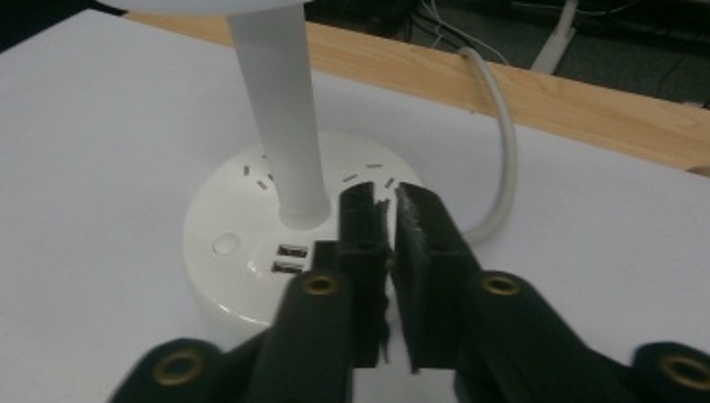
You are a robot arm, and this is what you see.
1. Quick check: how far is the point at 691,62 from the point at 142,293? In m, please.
Around 1.830 m, point to point.
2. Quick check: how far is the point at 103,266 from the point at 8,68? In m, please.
Around 0.255 m, point to point.
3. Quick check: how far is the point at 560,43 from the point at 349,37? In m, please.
Around 1.357 m, point to point.
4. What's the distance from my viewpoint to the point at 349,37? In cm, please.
Roughly 39.1 cm from the viewpoint.
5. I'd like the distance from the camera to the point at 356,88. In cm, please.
Around 30.5 cm.
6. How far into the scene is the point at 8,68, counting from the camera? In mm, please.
It's 344 mm away.
